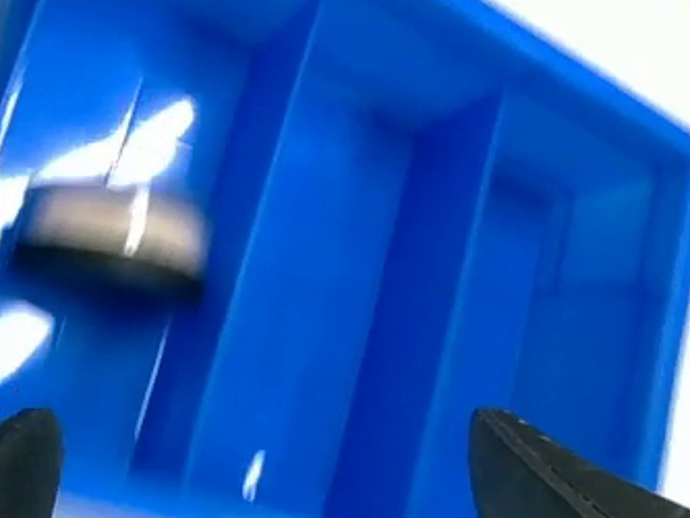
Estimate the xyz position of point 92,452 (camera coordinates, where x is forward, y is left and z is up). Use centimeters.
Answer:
(27.1, 8.8, -6.7)

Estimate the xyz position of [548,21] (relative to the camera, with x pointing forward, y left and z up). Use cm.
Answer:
(42.2, -10.0, 11.7)

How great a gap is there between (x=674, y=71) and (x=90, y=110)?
328mm

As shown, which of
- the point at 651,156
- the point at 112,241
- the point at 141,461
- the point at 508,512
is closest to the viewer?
the point at 508,512

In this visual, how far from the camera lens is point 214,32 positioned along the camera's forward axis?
320 mm

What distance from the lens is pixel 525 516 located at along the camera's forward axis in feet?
0.375

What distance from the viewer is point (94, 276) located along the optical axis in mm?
226

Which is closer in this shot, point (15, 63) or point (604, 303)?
point (15, 63)

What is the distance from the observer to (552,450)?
0.382ft

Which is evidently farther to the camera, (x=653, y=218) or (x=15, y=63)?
(x=653, y=218)

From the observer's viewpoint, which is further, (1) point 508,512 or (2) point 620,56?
(2) point 620,56

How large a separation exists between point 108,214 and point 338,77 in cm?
13.9

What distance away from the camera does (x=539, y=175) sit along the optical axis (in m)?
0.375

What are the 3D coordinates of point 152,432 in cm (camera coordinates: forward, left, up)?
(27.0, 6.6, -5.9)

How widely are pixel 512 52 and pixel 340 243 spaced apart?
3.87 inches

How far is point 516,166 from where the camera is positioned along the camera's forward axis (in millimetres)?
373

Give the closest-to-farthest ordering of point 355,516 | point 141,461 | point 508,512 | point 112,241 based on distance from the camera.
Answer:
point 508,512
point 112,241
point 141,461
point 355,516

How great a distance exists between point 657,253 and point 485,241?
74 mm

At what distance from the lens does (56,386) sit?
0.269m

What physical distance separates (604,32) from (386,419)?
254mm

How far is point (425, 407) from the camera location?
28.9 cm

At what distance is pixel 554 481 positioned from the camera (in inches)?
4.07

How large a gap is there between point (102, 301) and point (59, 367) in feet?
0.091
